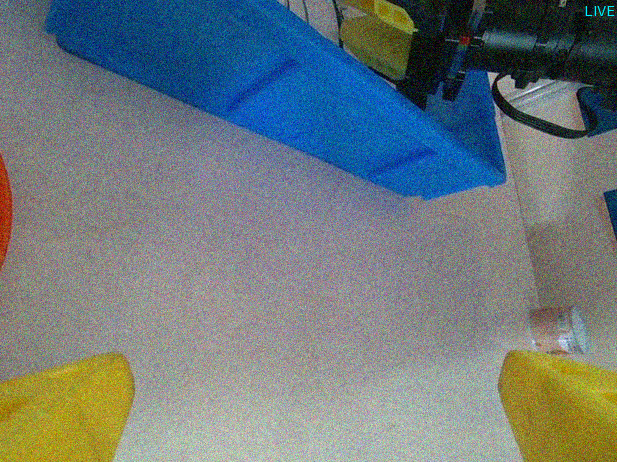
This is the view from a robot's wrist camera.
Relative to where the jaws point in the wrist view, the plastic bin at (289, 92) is 4.9 centimeters up.
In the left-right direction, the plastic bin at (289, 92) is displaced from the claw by 1.4 centimeters to the left.
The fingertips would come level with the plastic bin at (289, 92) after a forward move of 16.2 centimeters.
